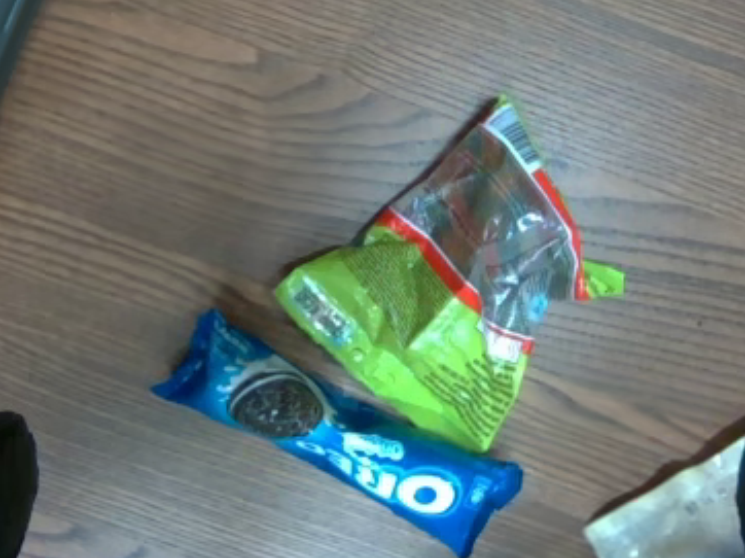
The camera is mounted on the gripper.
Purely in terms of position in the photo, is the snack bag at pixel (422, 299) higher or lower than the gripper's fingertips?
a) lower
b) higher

b) higher

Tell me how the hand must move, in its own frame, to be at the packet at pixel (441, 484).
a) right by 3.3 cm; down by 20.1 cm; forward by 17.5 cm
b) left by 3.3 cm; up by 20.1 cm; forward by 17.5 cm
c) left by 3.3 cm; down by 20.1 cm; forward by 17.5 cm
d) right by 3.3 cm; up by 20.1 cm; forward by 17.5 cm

a) right by 3.3 cm; down by 20.1 cm; forward by 17.5 cm

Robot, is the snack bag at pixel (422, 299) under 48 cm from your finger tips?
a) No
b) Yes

b) Yes

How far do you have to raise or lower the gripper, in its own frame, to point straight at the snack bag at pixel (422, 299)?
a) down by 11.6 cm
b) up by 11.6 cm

a) down by 11.6 cm

